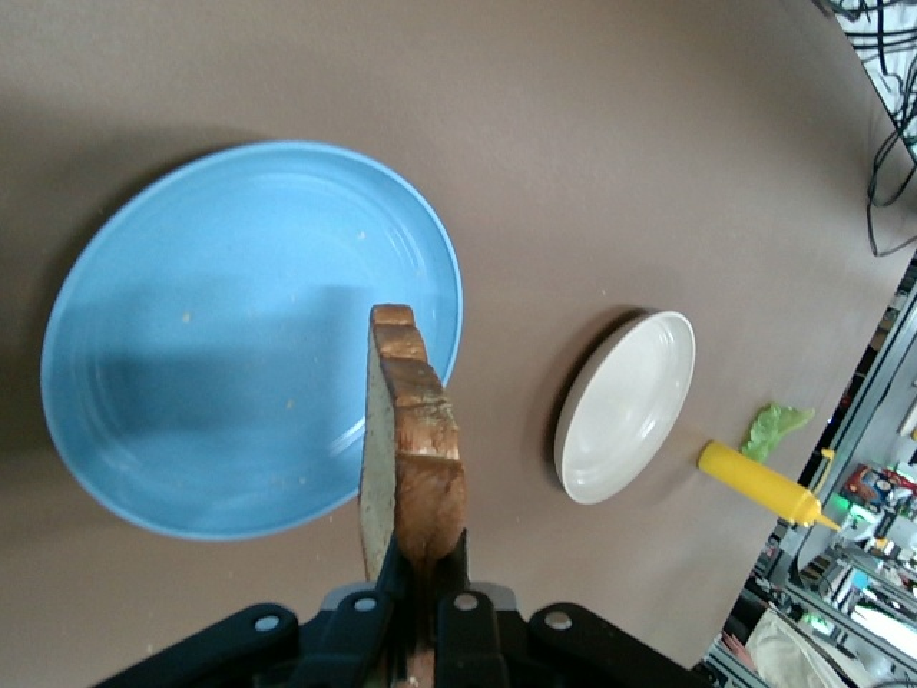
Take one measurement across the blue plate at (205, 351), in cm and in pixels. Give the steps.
Actual span ≈ 19.1 cm
Edges: (110, 509), (383, 166)
Span in pixels = √((383 − 110)² + (509 − 166)²) = 438 px
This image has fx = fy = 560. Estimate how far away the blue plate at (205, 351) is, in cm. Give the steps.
Depth = focal length × actual span / span in pixels = 560 × 19.1 / 438 = 24.4 cm
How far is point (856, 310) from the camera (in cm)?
104.9
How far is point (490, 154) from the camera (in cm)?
32.6
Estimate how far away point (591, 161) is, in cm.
38.5
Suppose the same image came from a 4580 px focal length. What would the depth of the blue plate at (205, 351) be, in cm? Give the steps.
Depth = focal length × actual span / span in pixels = 4580 × 19.1 / 438 = 199.7 cm
